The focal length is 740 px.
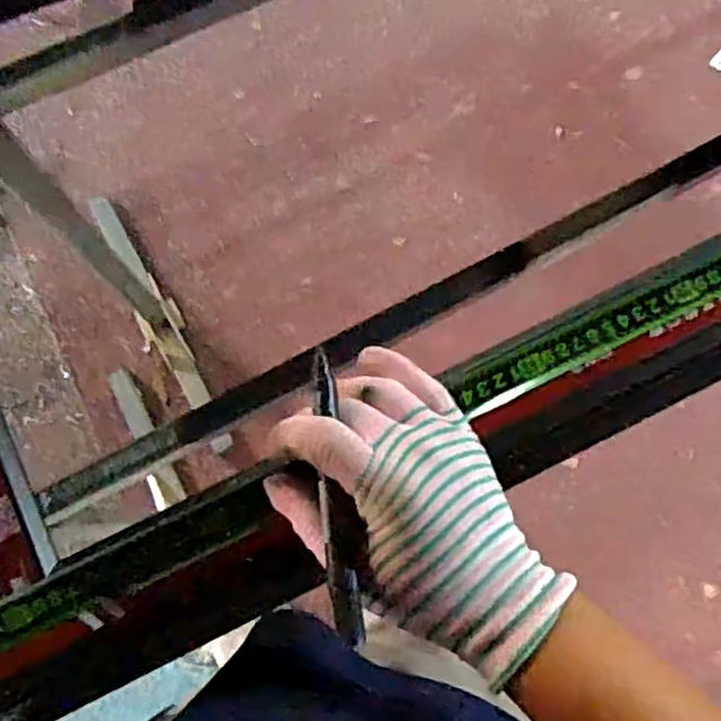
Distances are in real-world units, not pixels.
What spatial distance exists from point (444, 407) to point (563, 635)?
4.90 inches

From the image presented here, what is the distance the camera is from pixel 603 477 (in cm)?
143.4

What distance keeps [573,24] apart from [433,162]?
19.67 inches

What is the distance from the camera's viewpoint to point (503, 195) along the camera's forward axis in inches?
63.27

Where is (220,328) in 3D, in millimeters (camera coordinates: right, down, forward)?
(-289, -67, 1501)

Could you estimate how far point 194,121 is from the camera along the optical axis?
1.594 m

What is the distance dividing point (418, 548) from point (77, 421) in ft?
4.136

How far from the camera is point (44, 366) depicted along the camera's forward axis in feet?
4.618

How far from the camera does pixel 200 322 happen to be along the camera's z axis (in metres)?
1.497

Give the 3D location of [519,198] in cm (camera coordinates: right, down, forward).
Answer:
(34.4, -35.1, 161.9)

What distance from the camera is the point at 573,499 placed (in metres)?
1.434

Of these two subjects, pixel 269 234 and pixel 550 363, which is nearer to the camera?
pixel 550 363

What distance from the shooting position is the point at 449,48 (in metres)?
1.702

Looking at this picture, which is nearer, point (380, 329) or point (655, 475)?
point (380, 329)

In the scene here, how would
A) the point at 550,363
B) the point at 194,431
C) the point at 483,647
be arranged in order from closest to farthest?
the point at 483,647 < the point at 550,363 < the point at 194,431

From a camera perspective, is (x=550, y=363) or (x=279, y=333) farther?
(x=279, y=333)

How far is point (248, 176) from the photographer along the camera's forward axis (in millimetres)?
1583

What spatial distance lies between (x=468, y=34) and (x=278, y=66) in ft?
1.466

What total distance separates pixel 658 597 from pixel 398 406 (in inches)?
49.66

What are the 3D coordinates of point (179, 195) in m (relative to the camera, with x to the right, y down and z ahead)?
(-0.388, -0.354, 1.551)

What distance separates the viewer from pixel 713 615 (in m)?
1.440

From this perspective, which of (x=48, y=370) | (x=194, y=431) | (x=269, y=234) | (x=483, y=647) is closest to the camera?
(x=483, y=647)

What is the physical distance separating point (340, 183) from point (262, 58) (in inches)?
13.60
